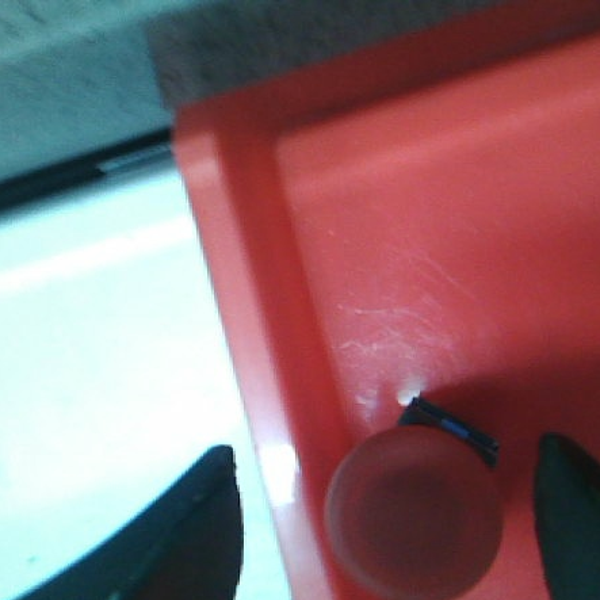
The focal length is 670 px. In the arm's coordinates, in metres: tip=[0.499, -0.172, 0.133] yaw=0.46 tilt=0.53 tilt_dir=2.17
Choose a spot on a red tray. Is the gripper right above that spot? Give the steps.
Red tray: pixel (564, 237)
Going straight down, the gripper lands at: (409, 480)
Offset right in the image ~ 0.048 m
Offset up in the image ~ 0.069 m
Image right, in the arm's axes = (cos(yaw), sin(yaw)) = (cos(0.46), sin(0.46)) = (0.896, 0.444)
Image up, in the arm's axes = (-sin(yaw), cos(yaw)) = (-0.444, 0.896)
Move = offset right * image right + offset up * image up = 0.048 * (0.896, 0.444) + 0.069 * (-0.444, 0.896) = (0.012, 0.083) m
Goal = tip + move = (0.499, -0.172) + (0.012, 0.083) = (0.511, -0.089) m
Distance to move = sqrt(0.012**2 + 0.083**2) = 0.084 m
Lined up (within 0.02 m)? 0.084 >= 0.02, so no
